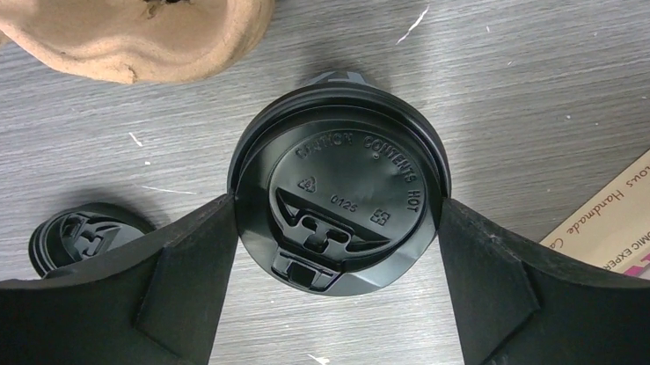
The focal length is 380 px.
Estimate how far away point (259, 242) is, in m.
0.147
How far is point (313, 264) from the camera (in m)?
0.147
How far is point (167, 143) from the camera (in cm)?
24.6
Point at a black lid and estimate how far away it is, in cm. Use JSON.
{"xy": [339, 183], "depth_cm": 13.6}
